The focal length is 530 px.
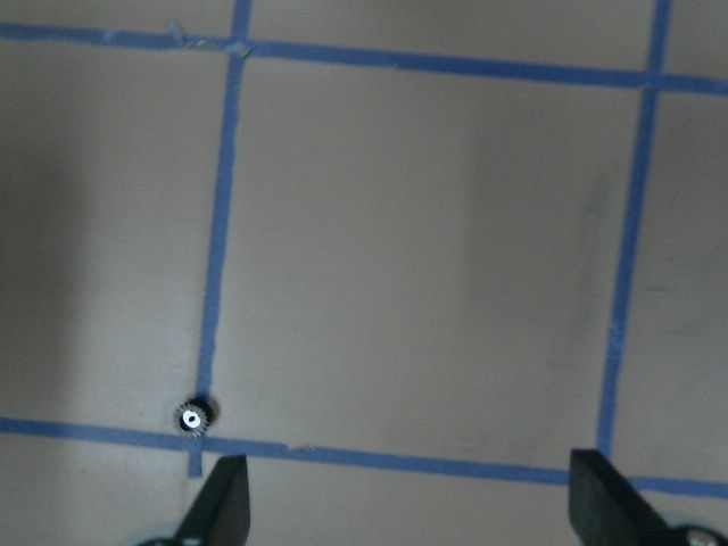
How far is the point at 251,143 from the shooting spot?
12.40 inches

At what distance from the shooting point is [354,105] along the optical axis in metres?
0.312

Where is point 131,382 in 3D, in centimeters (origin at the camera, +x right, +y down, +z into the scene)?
(-14.4, 6.7, 32.4)

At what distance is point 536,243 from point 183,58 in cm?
23.6

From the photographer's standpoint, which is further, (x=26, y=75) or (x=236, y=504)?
(x=26, y=75)

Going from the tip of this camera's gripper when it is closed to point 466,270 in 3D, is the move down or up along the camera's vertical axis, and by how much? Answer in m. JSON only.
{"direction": "up", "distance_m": 0.059}

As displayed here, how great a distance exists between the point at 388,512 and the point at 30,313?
0.826 ft

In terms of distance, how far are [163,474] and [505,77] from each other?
12.49 inches

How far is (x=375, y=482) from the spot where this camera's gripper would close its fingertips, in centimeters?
18.0

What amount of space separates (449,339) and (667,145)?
0.171 meters

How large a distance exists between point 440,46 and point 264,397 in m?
0.235

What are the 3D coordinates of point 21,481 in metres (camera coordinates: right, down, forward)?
(-0.217, 0.131, 0.330)

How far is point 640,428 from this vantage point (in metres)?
0.319

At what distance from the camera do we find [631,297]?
1.033 feet

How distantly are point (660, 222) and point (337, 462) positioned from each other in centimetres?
24.1

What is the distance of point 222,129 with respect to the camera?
1.033ft

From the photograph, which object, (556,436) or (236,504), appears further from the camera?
(556,436)

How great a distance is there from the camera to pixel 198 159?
31.6 centimetres

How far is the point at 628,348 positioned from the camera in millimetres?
317

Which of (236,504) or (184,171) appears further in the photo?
(184,171)

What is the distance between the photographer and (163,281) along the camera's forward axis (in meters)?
0.320

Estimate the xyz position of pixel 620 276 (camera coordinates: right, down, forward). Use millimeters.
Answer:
(151, 2, 314)

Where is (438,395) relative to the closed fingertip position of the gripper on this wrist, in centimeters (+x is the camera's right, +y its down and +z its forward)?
(3.2, 1.7, 16.1)

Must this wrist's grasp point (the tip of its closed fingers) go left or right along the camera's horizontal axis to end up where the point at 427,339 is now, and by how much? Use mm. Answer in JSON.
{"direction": "right", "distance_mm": 25}

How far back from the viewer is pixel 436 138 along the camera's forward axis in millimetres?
312
